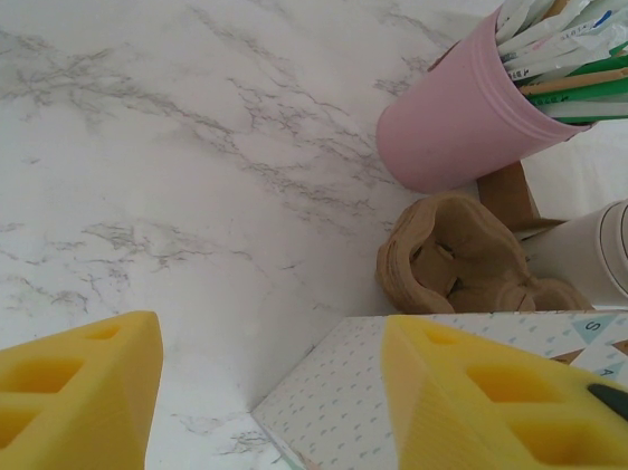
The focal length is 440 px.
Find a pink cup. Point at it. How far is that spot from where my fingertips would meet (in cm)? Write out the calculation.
Where the fingertips would meet: at (273, 337), depth ~ 9.5 cm
Pink cup: at (463, 124), depth ~ 33.1 cm
Ahead = object depth - fingertip depth = 33.1 - 9.5 = 23.6 cm
Right of the fingertips ~ 14.8 cm
Down from the fingertips ~ -8.8 cm
Distance = sqrt(ahead**2 + right**2 + down**2) = sqrt(23.6**2 + 14.8**2 + (-8.8)**2) = 29.2 cm
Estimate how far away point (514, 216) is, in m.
0.41
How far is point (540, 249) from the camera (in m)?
0.39
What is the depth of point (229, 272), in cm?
35.4
